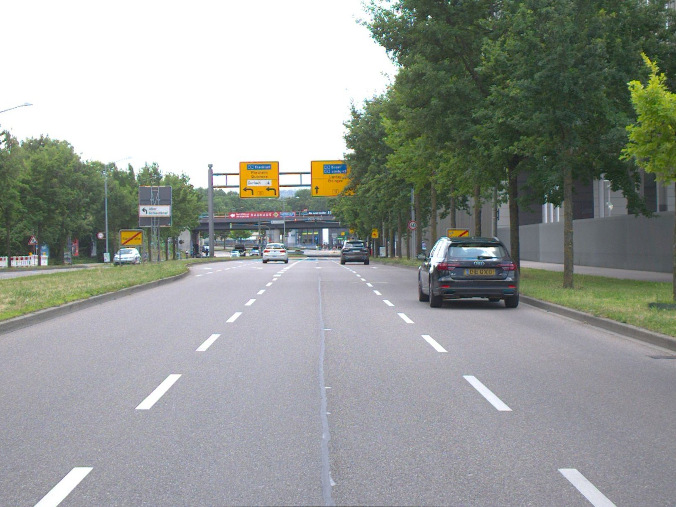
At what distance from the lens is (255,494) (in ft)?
27.2

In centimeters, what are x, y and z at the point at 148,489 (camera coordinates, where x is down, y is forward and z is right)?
(137, 844, -110)

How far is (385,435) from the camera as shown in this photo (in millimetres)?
10732

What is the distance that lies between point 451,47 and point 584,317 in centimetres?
1794

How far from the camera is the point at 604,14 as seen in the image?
118 ft

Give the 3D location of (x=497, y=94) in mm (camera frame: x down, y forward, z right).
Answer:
(-4678, 42755, 4700)

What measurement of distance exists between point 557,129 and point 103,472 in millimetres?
27074

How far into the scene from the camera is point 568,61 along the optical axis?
3285 centimetres

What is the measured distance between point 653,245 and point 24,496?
167ft

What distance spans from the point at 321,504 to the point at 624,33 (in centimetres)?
2924

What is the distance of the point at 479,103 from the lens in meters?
42.3

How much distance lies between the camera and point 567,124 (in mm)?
34882

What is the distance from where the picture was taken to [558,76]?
1329 inches

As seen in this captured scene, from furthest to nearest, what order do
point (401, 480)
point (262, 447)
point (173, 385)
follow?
1. point (173, 385)
2. point (262, 447)
3. point (401, 480)

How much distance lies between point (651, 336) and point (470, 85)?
22.0 m

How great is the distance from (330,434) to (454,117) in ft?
106

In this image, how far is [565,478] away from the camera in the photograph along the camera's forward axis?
9.00 meters

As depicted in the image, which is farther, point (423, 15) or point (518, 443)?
point (423, 15)

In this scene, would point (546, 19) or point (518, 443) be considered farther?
point (546, 19)

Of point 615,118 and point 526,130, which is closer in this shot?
point 615,118

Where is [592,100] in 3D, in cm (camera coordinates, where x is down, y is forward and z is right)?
(-362, 3445, 605)

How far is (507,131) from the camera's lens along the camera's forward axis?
4102cm

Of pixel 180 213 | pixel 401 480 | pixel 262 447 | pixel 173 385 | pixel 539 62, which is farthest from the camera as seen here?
pixel 180 213
